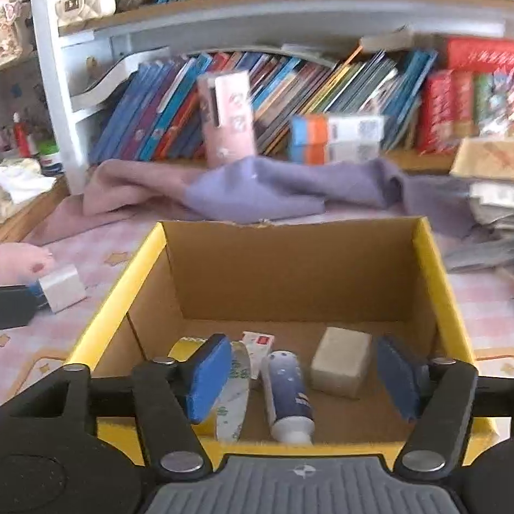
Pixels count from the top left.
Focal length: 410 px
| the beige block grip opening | 4.6 cm. |
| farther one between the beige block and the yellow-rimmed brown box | The beige block. |
